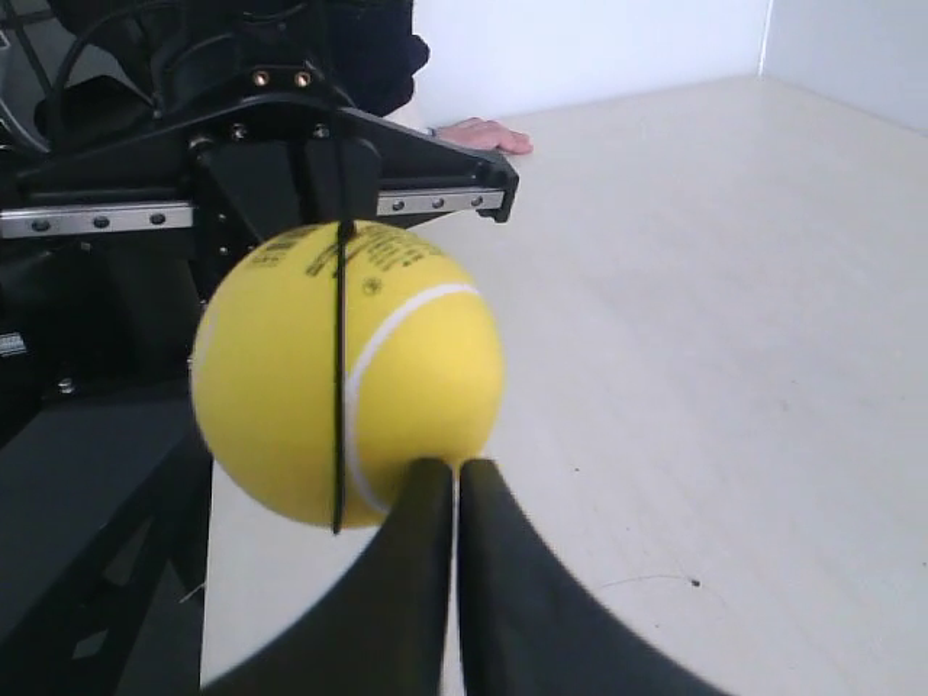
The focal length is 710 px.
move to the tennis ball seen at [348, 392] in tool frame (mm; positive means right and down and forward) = -17, -21, 0
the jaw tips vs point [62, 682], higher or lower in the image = higher
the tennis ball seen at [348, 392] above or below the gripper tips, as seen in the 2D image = above
